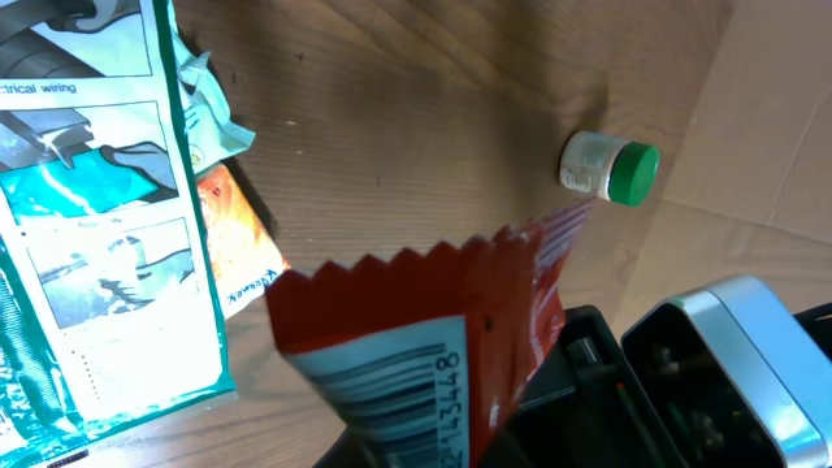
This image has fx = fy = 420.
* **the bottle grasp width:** 6.2 centimetres.
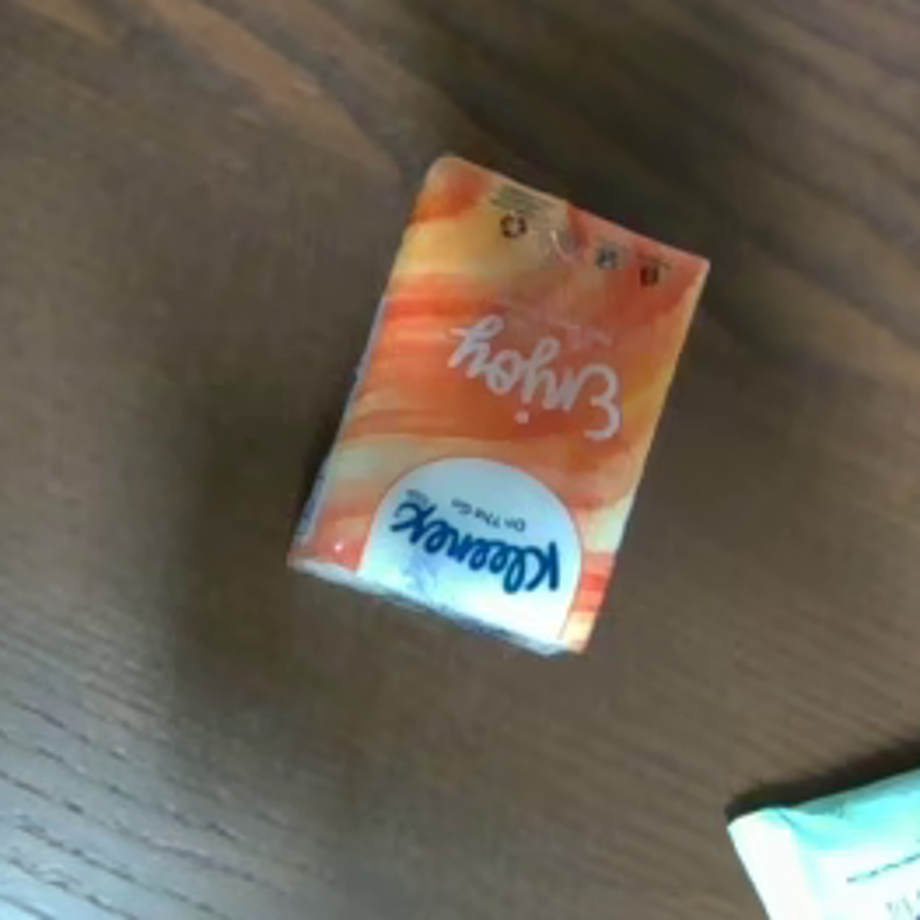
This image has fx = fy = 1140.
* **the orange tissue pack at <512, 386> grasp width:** 5.1 centimetres.
